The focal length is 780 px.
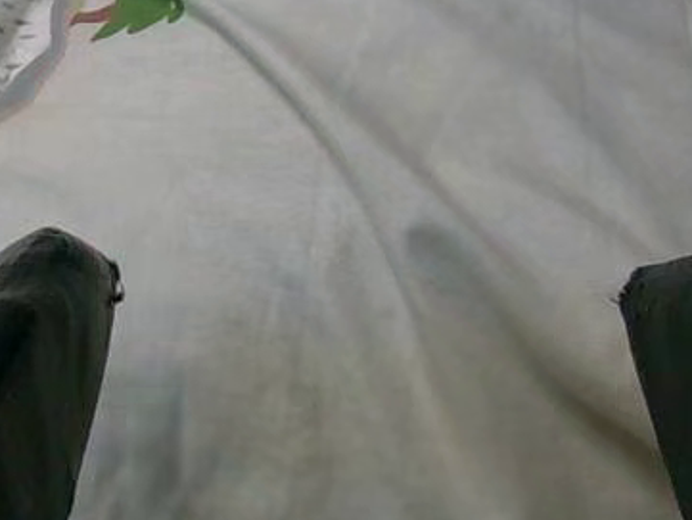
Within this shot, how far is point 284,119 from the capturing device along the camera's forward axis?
201 mm

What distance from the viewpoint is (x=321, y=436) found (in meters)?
0.180

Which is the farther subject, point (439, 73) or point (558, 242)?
point (439, 73)

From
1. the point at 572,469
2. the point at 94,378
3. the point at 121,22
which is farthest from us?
the point at 121,22

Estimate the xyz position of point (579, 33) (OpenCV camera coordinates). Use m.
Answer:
(0.065, -0.063, 0.221)

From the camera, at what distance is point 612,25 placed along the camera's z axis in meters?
0.226

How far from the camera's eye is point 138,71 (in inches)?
8.70

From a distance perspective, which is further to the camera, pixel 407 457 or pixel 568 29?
pixel 568 29

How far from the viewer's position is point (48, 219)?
0.200m

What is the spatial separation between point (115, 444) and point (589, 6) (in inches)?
6.98

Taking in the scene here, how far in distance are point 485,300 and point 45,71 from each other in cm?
16.4

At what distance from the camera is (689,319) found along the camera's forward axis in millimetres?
90

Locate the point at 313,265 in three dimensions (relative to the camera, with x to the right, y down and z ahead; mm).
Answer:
(-8, 1, 182)

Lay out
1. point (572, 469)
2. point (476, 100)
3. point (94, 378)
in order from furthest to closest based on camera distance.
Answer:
1. point (476, 100)
2. point (572, 469)
3. point (94, 378)

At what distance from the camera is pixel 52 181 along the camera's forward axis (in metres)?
0.205

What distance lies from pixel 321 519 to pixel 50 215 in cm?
10.2

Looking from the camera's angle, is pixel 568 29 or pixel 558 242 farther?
pixel 568 29

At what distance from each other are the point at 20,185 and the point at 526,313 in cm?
13.7

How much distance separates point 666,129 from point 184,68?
129 mm

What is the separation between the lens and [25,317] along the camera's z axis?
0.072 metres

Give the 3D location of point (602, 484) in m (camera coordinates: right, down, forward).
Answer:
(0.056, 0.049, 0.176)

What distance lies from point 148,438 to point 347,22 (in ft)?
0.402

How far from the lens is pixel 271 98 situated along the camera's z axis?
0.673 feet
